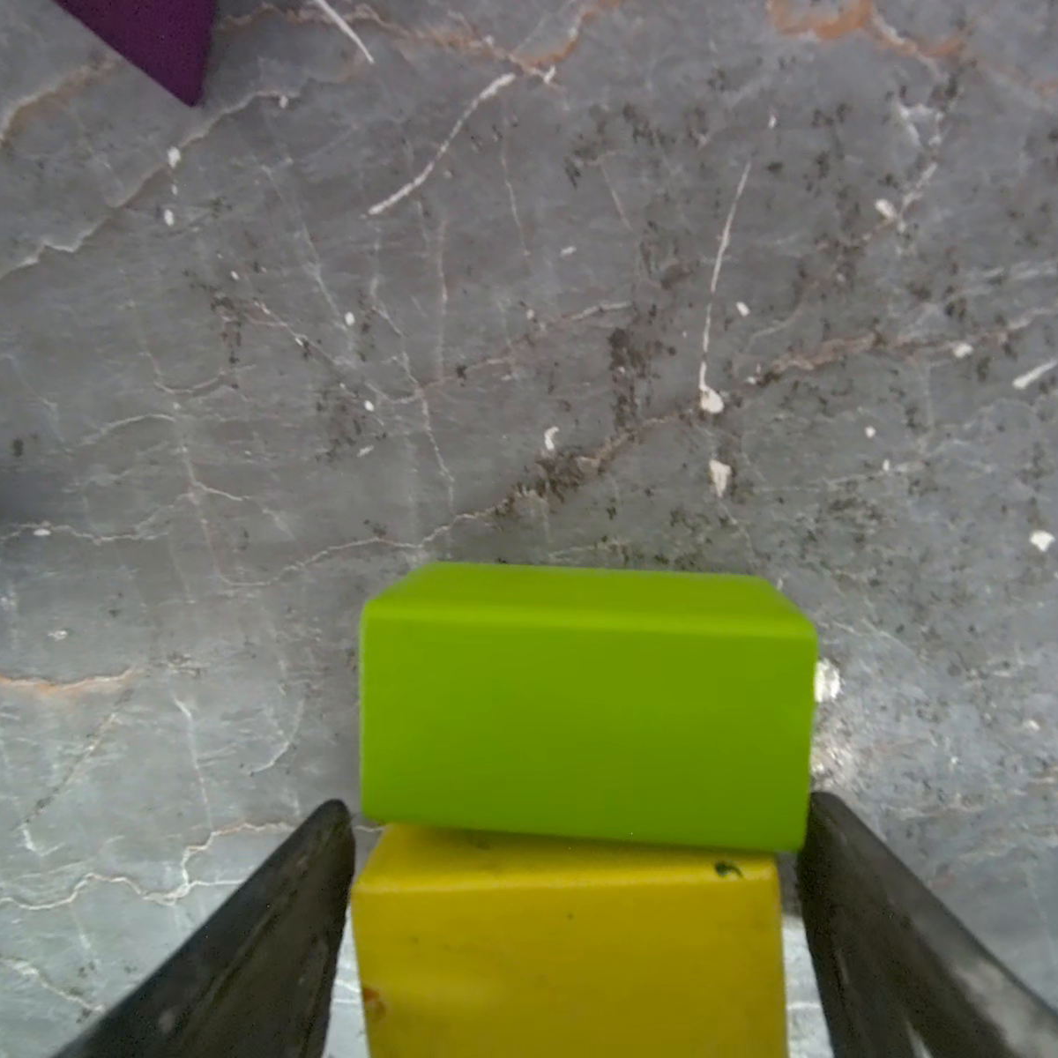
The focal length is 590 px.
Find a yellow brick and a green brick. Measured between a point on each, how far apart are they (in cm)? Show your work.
Yellow brick: at (569, 943), depth ≈ 7.4 cm
Green brick: at (586, 705), depth ≈ 7.4 cm
Difference in the image plane ≈ 2.8 cm
Depth difference = 7.4 - 7.4 = 0.0 cm
Straight-line distance = √(difference in the image plane² + depth difference²) = √(2.8² + 0.0²) = 2.8 cm
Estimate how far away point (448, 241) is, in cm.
10.2
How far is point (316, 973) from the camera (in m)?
0.08
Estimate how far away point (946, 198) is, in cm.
9.7
